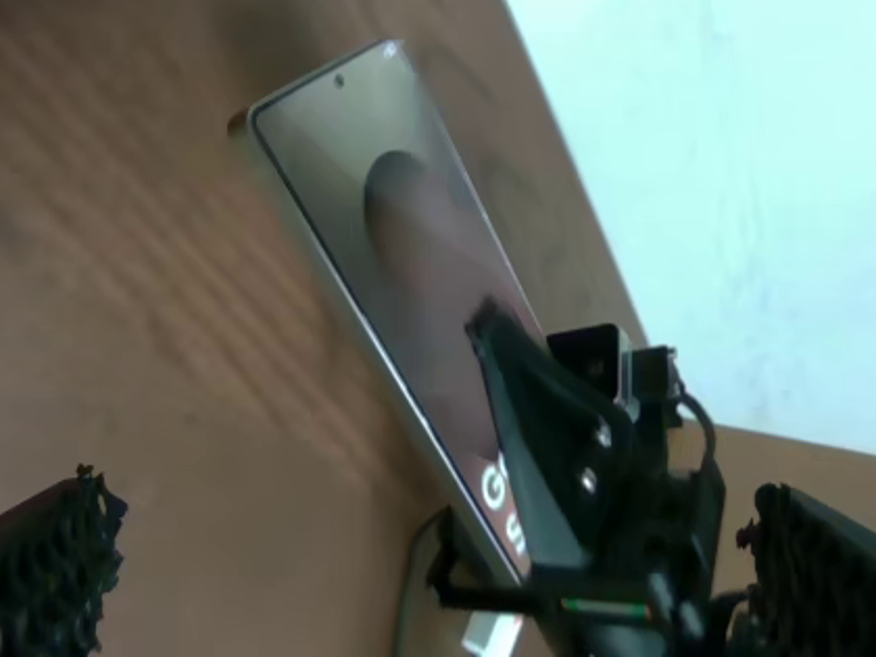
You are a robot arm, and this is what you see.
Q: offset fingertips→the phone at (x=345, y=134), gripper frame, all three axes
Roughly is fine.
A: Left 3 centimetres, up 3 centimetres, forward 12 centimetres
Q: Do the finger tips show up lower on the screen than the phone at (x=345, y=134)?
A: Yes
